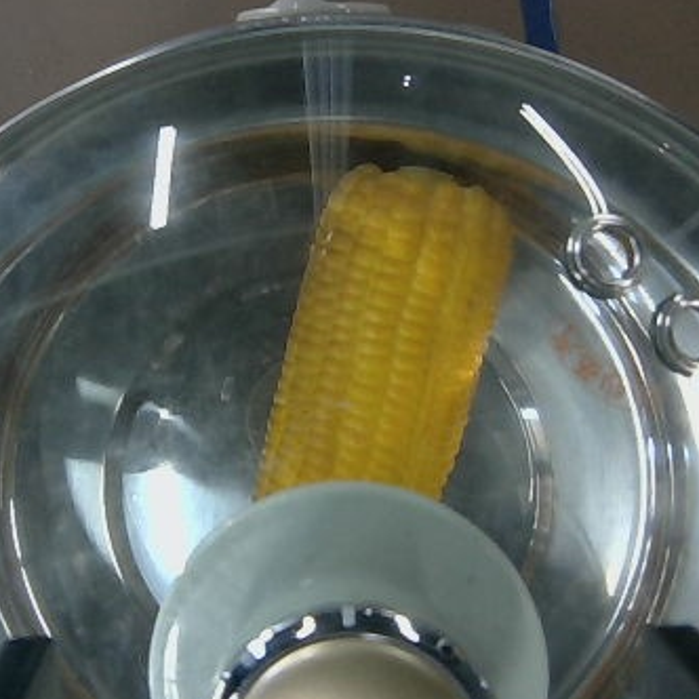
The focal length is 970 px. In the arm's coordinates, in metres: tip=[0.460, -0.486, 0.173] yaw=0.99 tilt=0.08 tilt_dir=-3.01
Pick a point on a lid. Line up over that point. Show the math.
Lid: pixel (34, 403)
Going straight down, the gripper lands at: (343, 651)
Error right in the picture: about -0.080 m
Error up in the picture: about 0.027 m
Picture right, in the arm's axes = (cos(yaw), sin(yaw)) = (cos(0.99), sin(0.99)) = (0.549, 0.836)
Picture up, in the arm's axes = (-sin(yaw), cos(yaw)) = (-0.836, 0.549)
Move = error right * picture right + error up * picture up = -0.080 * (0.549, 0.836) + 0.027 * (-0.836, 0.549) = (-0.066, -0.052) m
New position = tip + move = (0.460, -0.486) + (-0.066, -0.052) = (0.394, -0.538) m
Distance to move = sqrt((-0.066)^2 + (-0.052)^2) = 0.084 m
Already lined up (within 0.02 m)? 0.084 >= 0.02, so no
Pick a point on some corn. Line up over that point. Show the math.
Corn: pixel (413, 249)
Going straight down, the gripper lands at: (343, 651)
Error right in the picture: about 0.020 m
Error up in the picture: about 0.067 m
Picture right, in the arm's axes = (cos(yaw), sin(yaw)) = (cos(0.99), sin(0.99)) = (0.549, 0.836)
Picture up, in the arm's axes = (-sin(yaw), cos(yaw)) = (-0.836, 0.549)
Move = error right * picture right + error up * picture up = 0.020 * (0.549, 0.836) + 0.067 * (-0.836, 0.549) = (-0.045, 0.054) m
New position = tip + move = (0.460, -0.486) + (-0.045, 0.054) = (0.415, -0.432) m
Distance to move = sqrt((-0.045)^2 + 0.054^2) = 0.070 m
Already lined up (within 0.02 m)? 0.070 >= 0.02, so no
